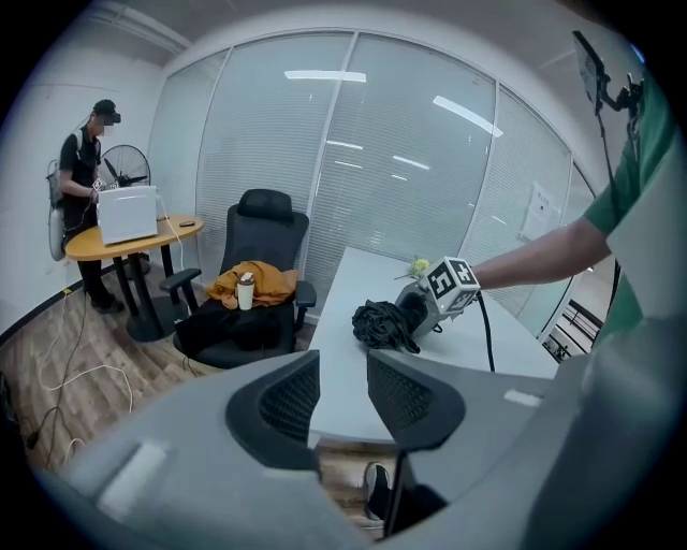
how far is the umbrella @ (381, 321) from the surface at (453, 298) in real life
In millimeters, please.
The distance is about 132 millimeters.

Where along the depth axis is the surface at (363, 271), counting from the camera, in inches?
That's 29.2 inches.

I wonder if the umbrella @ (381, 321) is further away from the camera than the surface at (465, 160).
no

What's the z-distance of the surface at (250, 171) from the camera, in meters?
Somewhere near 0.970 meters.

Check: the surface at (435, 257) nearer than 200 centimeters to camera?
yes

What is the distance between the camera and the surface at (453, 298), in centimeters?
23.5 centimeters from the camera.

